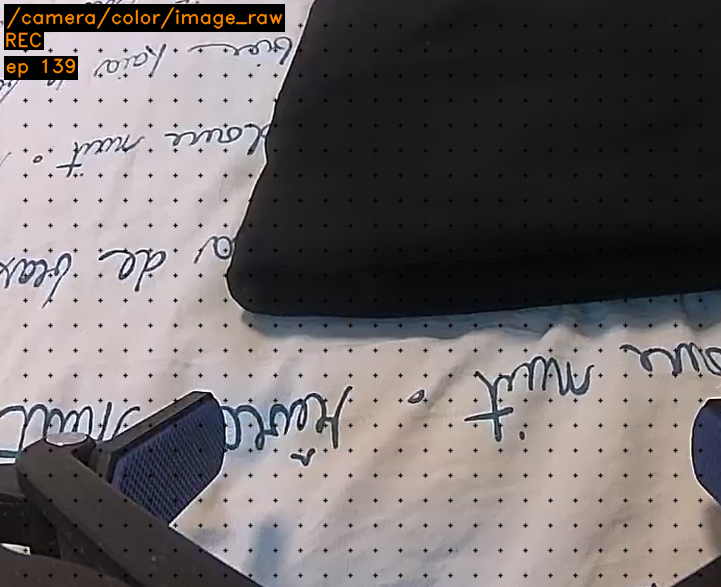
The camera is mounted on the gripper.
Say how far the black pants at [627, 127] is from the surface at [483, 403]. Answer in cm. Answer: 11.0 centimeters
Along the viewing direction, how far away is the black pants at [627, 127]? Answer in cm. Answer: 23.0 centimeters
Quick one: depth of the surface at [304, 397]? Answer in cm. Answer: 19.8 centimeters
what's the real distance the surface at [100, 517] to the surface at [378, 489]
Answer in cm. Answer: 10.1 centimeters
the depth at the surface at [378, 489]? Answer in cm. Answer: 17.5 centimeters
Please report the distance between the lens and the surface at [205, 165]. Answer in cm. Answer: 26.8 centimeters
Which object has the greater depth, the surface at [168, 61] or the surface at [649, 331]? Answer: the surface at [168, 61]
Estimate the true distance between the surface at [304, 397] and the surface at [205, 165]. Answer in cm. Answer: 11.0 centimeters
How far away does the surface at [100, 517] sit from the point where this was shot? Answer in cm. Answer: 8.2 centimeters
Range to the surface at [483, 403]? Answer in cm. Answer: 18.8 centimeters
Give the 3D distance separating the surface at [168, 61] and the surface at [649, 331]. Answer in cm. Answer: 24.1 centimeters
